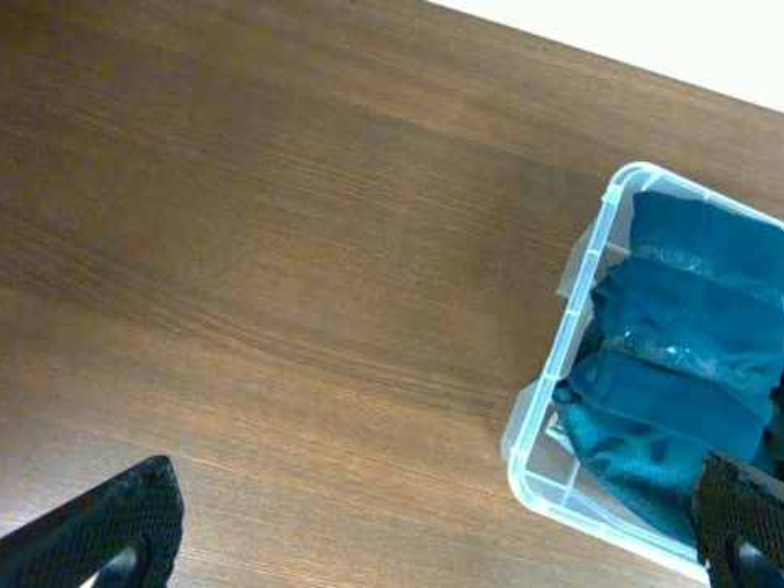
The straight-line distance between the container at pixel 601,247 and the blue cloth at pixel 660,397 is 12.0 cm.
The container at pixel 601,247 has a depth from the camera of 41.1 cm.
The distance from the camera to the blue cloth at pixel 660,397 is 37.8 cm.
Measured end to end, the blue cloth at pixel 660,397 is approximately 24.3 cm.
